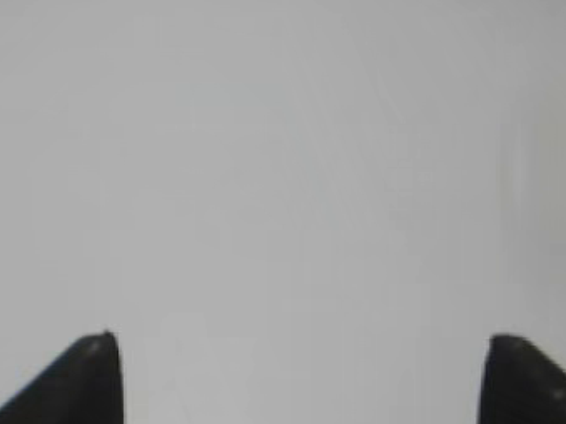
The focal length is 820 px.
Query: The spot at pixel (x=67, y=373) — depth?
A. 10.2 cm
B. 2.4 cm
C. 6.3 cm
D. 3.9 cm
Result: A.
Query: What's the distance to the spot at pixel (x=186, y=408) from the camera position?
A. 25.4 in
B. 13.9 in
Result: B.
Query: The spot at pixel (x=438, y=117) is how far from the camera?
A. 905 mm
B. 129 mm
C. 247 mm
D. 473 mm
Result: D.
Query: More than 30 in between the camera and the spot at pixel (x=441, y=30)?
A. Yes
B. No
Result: B.
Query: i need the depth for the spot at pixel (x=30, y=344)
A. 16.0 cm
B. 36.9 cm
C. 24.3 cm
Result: B.
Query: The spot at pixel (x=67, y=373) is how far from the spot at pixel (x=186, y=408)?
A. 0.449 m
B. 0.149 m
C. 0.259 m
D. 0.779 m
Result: C.
